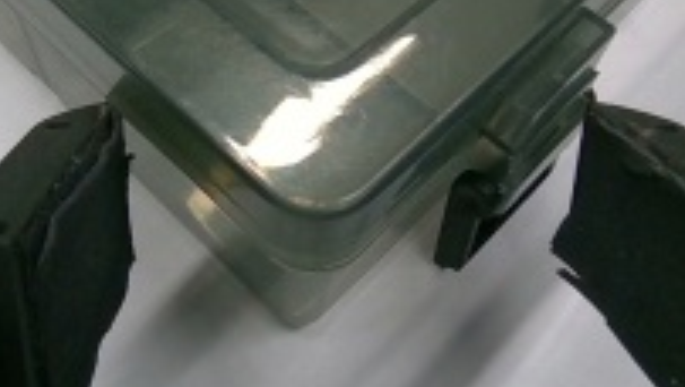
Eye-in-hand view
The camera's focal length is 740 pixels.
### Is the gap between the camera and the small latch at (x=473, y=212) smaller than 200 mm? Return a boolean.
True

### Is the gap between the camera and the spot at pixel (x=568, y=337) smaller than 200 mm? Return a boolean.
True

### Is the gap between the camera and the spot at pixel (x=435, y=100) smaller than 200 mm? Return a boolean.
True

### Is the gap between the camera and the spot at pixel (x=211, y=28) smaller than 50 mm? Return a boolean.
False

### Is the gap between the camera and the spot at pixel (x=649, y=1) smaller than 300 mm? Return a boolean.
True

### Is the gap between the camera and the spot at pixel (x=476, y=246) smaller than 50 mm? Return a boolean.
False

